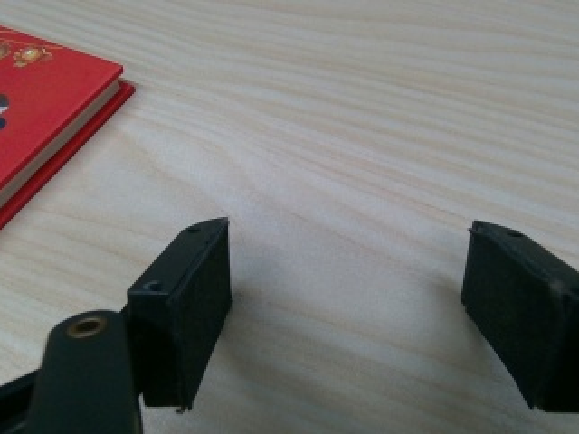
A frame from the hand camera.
Give the depth of the point at (408, 64) relative to the camera.
Looks like 15 cm.
Give the depth of the point at (422, 167) relative to the camera.
Looks like 13 cm.
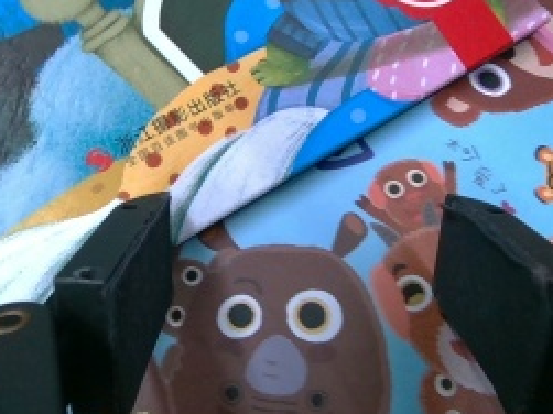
Give the depth of the point at (437, 357) relative to the camera.
Looks like 10 cm.
Give the depth of the point at (197, 91) relative to the camera.
Looks like 11 cm.
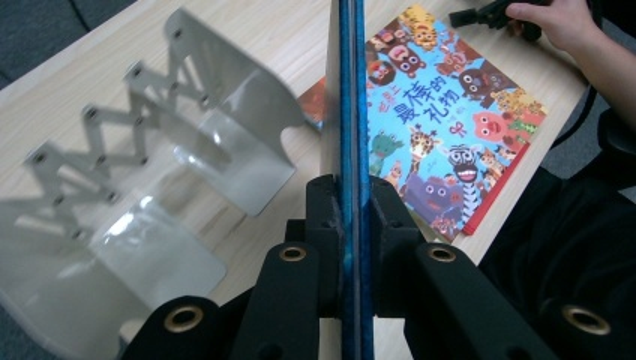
Give the depth of the point at (45, 195) relative to the camera.
Looks like 27 cm.
Give the depth of the silver folding book stand seen at (180, 150) relative to the camera.
Looks like 41 cm.
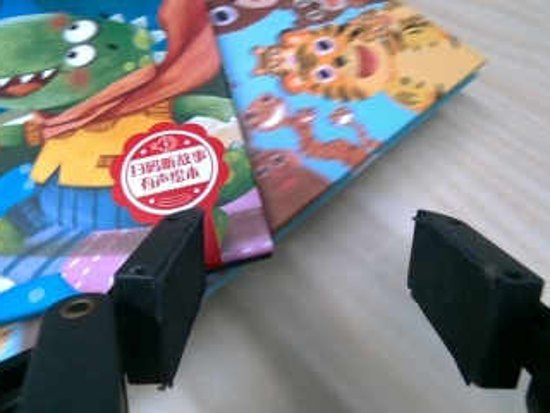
Give the depth of the point at (174, 343) relative to the camera.
Looks like 7 cm.
Give the depth of the tiger book seen at (346, 78) relative to the camera.
Looks like 14 cm.
